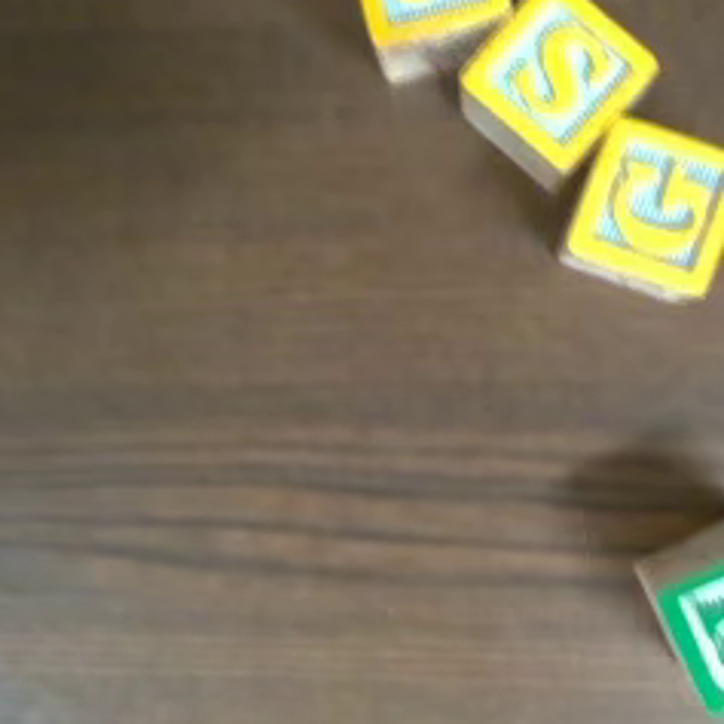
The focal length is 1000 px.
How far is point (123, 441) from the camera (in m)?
0.251
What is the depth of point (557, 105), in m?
0.208
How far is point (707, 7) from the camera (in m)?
0.234
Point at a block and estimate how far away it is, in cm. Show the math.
Location: (560, 71)
Edges: (495, 31), (606, 127)
Span in the image = sqrt((606 - 495)^2 + (127 - 31)^2) = 147 px
Physical span: about 3.1 cm
Depth = focal length * physical span / span in the image = 1000 * 3.1 / 147 = 21.1 cm
